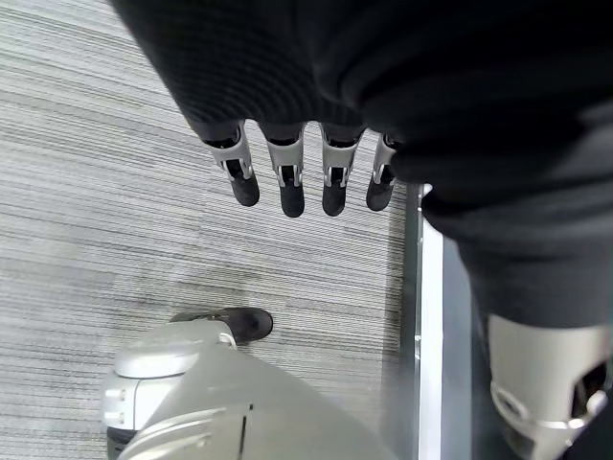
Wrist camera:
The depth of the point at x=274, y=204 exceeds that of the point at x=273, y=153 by 41.7 cm.
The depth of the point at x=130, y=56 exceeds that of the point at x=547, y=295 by 48.4 cm.
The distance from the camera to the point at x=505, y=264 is 6.1 cm.
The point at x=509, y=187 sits 5.3 cm from the camera.
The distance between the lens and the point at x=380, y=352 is 56.1 cm.
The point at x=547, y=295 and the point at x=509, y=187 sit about 2.5 cm from each other.
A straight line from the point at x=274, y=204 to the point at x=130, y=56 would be 37.1 cm long.
